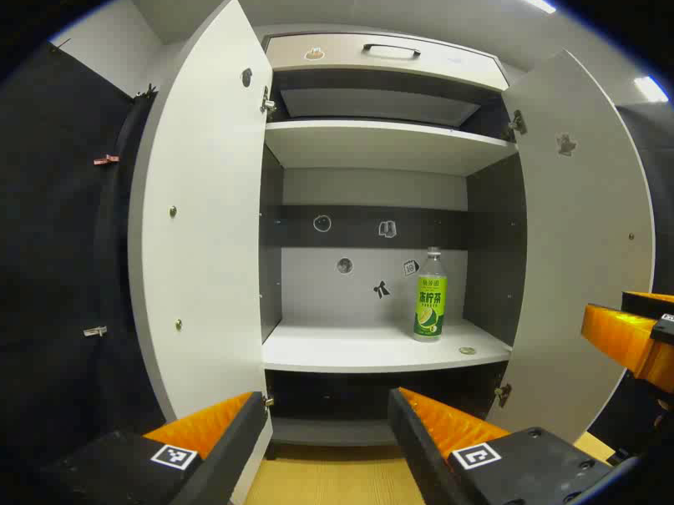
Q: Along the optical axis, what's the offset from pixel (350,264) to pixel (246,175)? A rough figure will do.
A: about -331 millimeters
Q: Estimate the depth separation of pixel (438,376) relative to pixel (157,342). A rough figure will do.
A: about 499 millimeters
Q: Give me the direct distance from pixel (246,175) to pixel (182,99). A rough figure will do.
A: about 188 millimeters
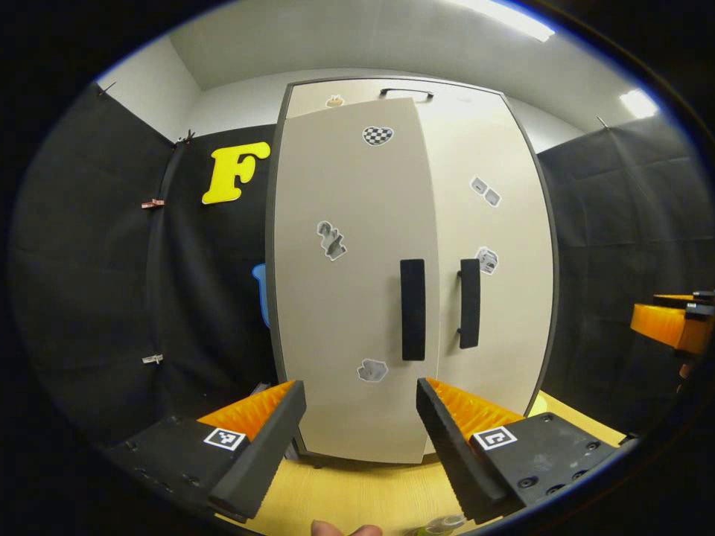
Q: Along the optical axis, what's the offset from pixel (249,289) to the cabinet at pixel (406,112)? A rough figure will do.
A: about -531 millimeters
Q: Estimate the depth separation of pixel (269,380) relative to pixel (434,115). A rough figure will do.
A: about 498 millimeters
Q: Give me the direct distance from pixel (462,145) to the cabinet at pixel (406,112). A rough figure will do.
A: about 119 millimeters
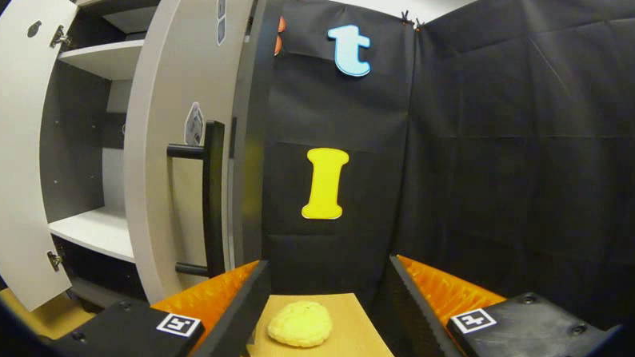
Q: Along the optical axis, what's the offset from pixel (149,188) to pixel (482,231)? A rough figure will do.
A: about 574 millimeters
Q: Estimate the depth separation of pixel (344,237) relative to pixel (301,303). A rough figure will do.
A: about 398 millimeters
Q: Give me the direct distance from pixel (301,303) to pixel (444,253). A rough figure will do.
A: about 553 millimeters
